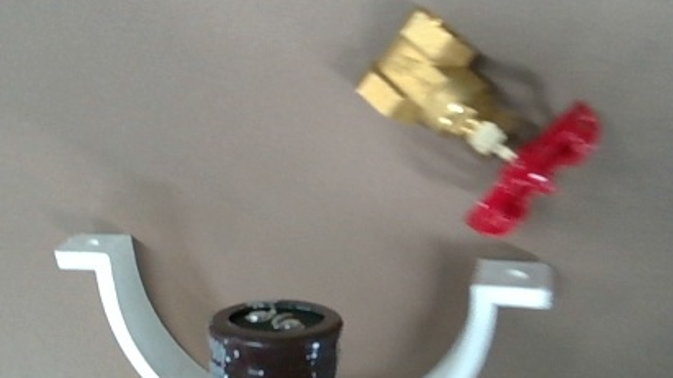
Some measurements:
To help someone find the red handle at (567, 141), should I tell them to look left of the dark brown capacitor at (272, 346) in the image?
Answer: no
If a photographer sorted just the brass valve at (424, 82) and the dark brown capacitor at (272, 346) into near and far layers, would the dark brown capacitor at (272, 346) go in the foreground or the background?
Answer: the foreground
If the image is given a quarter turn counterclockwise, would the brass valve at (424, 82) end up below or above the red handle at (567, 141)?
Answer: below
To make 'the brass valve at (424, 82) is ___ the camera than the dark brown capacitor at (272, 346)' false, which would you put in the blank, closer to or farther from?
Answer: closer to
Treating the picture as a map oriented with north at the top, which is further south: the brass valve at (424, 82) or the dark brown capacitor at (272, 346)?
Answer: the dark brown capacitor
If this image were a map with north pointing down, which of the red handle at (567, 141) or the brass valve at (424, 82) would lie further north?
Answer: the red handle
